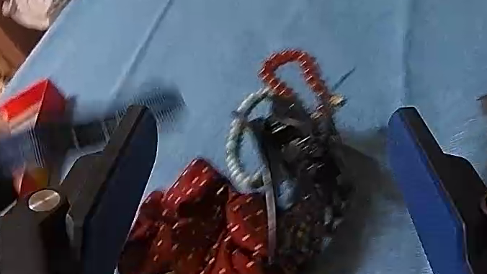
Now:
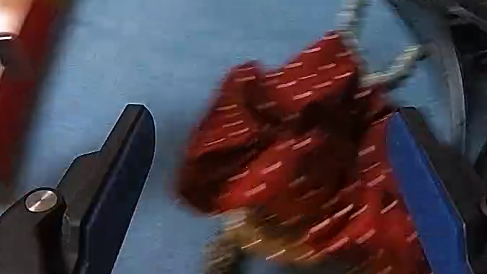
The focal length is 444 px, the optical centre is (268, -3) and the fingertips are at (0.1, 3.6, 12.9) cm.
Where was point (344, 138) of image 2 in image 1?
[209, 221]
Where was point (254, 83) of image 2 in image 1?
[158, 200]
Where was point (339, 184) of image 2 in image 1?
[206, 248]
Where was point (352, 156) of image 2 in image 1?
[217, 232]
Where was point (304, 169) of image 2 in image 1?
[176, 239]
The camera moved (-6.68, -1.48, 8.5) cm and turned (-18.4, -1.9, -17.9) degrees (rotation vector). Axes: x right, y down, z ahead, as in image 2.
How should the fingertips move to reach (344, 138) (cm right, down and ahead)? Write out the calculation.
Match in image 1: (209, 221)
Lens distortion: too large to triangulate
Depth ≈ 12.6 cm
Right of the camera ≈ 2.3 cm
Down from the camera ≈ 4.2 cm
From the fingertips = (right, down, depth) − fingertips = (2.3, 4.2, 12.6) − (0.1, 3.6, 12.9) = (2.2, 0.6, -0.3) cm
Would the fingertips close on that exact spot? maybe
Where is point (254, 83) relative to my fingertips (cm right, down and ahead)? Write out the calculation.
Match in image 1: (158, 200)
Lens distortion: too large to triangulate
Depth ≈ 14.4 cm
Right of the camera = (x − centre x) × depth ÷ focal length = (254 − 268) × 14.4 ÷ 444 = -0.5 cm
Down from the camera = (y − centre y) × depth ÷ focal length = (83 − (-3)) × 14.4 ÷ 444 = 2.8 cm
From the fingertips = (right, down, depth) − fingertips = (-0.5, 2.8, 14.4) − (0.1, 3.6, 12.9) = (-0.6, -0.8, 1.5) cm
Would the fingertips close on that exact spot? no
